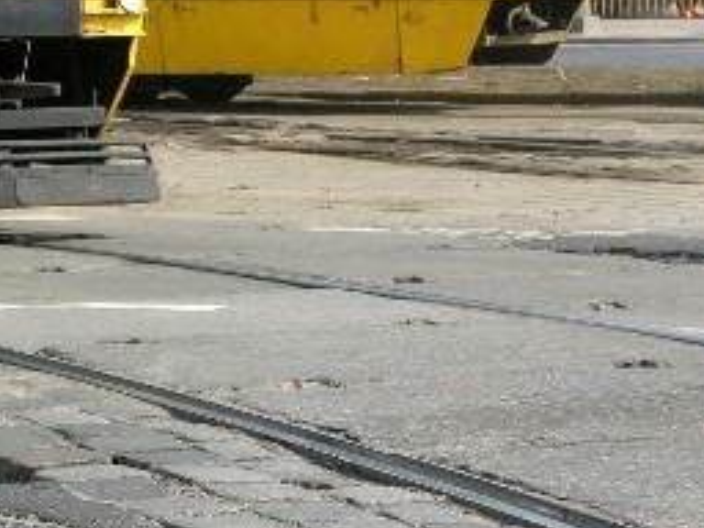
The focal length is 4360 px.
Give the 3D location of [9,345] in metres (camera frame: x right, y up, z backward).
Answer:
(-1.08, -0.26, -13.69)

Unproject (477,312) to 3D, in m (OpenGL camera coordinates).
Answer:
(0.42, -0.16, -14.73)

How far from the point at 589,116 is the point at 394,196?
8.35 m

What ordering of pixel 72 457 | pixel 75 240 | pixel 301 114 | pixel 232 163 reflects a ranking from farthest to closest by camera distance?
pixel 301 114 → pixel 232 163 → pixel 75 240 → pixel 72 457

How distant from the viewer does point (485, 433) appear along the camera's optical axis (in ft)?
36.7

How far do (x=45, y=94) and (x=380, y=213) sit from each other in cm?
200

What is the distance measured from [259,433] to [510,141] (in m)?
15.1

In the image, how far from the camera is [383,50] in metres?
28.6

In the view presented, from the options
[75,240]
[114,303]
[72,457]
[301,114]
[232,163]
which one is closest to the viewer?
[72,457]

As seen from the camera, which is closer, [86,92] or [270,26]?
[86,92]

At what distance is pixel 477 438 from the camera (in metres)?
11.1

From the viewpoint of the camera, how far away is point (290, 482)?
10.3 meters

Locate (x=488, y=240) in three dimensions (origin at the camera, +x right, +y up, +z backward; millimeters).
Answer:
(572, 98, -18357)

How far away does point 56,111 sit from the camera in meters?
18.9

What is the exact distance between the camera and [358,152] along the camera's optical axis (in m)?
25.7

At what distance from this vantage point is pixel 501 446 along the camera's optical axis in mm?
10900

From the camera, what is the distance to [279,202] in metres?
21.4

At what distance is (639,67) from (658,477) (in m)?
28.0

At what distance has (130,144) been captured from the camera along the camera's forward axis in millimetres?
19102

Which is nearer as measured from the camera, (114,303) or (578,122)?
(114,303)

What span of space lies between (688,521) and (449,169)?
47.8 feet

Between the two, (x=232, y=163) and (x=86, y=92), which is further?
(x=232, y=163)

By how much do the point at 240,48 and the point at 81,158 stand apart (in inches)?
398
